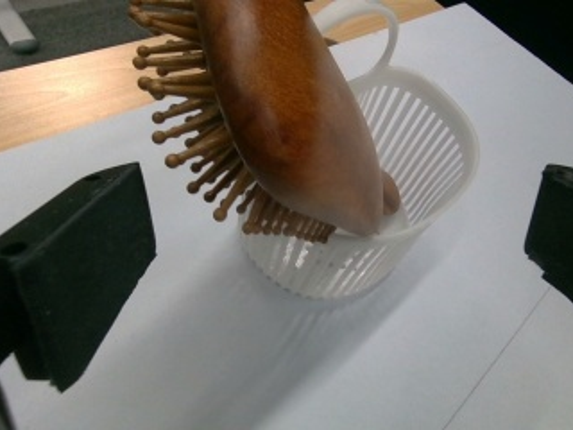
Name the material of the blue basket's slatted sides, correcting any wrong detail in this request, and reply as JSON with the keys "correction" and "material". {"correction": "The basket is white, not blue", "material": "It looks like plastic"}
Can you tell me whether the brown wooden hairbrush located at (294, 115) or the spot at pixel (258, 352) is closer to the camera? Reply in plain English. The brown wooden hairbrush located at (294, 115) is nearer.
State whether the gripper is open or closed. Open
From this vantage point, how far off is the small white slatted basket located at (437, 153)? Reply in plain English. It's about 24.1 cm away.
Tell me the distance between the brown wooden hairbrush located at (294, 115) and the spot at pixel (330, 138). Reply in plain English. 1.7 cm or so.
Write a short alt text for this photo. Wooden hairbrush and white slatted basket
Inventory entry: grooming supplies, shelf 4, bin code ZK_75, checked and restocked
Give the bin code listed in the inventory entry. ZK_75
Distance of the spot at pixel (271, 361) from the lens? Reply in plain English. Somewhere near 21.9 cm.
